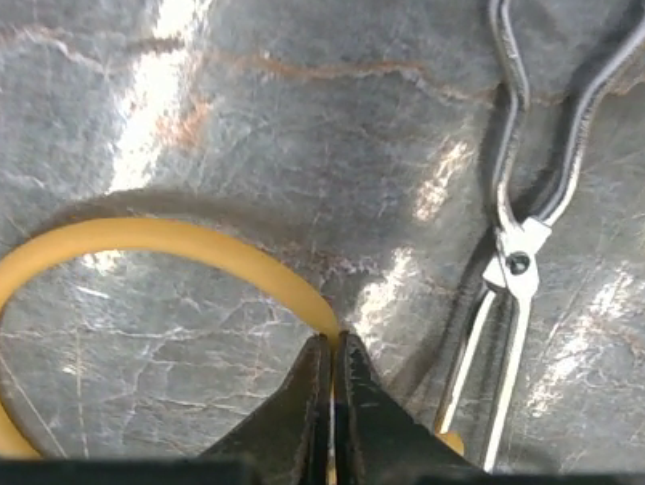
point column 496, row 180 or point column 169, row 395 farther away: point column 169, row 395
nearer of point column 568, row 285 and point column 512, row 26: point column 512, row 26
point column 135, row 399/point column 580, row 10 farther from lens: point column 135, row 399
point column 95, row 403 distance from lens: 0.172 meters
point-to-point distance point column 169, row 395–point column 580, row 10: 0.136 meters
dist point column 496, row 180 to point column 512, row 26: 0.033 meters
